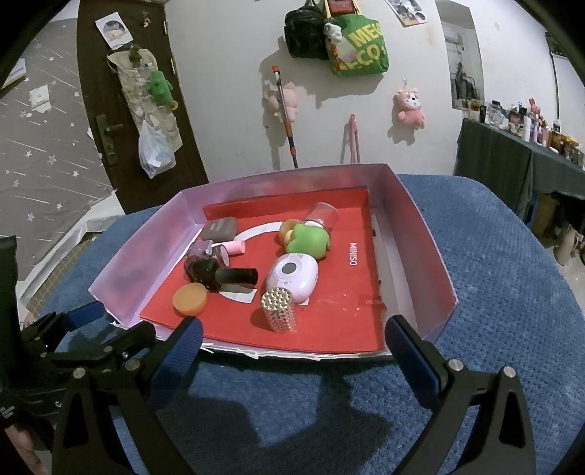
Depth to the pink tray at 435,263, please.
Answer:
Approximately 125 millimeters.
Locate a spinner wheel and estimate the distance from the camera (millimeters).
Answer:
Not in view.
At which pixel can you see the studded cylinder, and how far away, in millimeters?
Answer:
279,310, 162 millimeters
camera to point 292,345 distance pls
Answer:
Approximately 168 millimeters.
